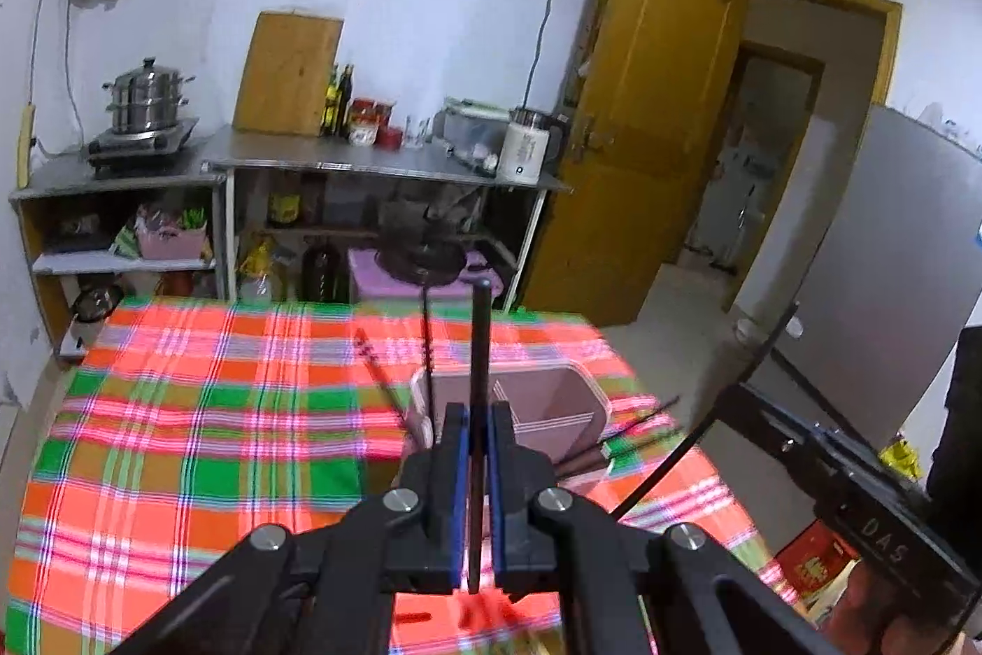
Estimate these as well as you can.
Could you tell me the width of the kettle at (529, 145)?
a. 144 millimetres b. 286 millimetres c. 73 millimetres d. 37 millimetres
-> a
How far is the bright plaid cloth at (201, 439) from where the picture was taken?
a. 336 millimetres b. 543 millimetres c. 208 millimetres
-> a
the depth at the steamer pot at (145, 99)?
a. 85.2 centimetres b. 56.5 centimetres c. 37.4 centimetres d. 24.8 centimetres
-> a
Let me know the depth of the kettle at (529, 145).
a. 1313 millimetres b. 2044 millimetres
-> a
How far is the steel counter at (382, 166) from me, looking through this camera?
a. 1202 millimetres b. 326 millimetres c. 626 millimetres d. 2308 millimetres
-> a
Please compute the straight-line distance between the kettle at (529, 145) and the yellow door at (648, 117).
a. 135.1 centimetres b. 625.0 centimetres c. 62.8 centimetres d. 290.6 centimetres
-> c
